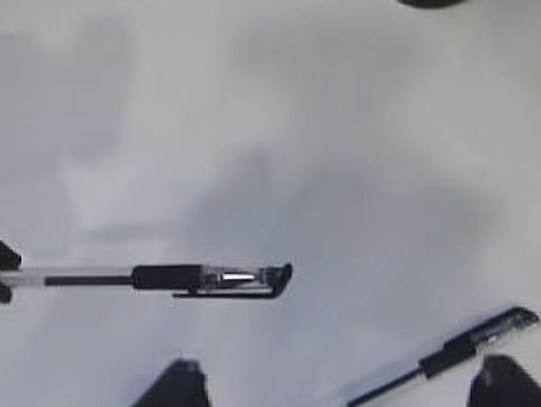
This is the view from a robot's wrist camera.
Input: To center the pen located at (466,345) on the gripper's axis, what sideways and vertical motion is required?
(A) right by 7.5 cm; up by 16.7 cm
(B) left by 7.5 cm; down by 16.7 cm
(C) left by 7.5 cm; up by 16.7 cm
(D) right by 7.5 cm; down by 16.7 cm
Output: D
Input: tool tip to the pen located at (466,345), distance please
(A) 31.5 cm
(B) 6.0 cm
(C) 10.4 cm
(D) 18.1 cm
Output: A
